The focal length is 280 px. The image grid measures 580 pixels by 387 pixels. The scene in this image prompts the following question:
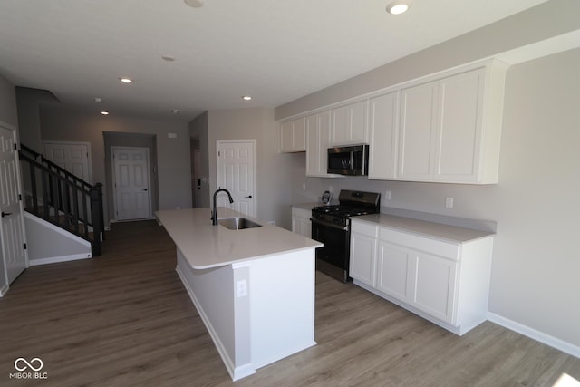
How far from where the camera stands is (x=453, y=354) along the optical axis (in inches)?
87.6

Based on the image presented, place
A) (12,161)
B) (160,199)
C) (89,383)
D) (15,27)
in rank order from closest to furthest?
(89,383) < (15,27) < (12,161) < (160,199)

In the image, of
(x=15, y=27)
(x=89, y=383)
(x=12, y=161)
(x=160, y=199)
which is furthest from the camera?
(x=160, y=199)

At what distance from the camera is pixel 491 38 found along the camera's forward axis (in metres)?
2.21

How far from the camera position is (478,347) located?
2314 mm

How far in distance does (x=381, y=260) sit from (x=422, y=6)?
2.33 meters

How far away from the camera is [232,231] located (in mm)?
2637

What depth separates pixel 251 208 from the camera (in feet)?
17.7

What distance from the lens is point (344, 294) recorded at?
326cm

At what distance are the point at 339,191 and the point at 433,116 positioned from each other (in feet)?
6.56

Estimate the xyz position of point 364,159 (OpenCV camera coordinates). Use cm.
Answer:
(92, -42, 340)

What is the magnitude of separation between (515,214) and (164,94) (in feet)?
15.4

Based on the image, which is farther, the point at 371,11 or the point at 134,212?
the point at 134,212

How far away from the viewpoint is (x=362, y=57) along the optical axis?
2838mm

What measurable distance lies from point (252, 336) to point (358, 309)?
1.33 metres

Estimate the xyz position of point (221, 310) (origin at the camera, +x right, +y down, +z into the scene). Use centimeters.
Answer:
(-55, 93, 221)

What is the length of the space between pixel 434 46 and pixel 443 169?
44.6 inches

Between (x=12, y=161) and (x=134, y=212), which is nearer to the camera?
(x=12, y=161)

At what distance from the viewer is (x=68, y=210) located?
15.0 feet

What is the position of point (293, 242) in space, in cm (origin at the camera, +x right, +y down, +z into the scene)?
(3, 40, 227)

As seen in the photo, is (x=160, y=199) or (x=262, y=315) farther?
(x=160, y=199)

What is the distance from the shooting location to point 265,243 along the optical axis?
2236 mm

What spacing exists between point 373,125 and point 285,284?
215 cm
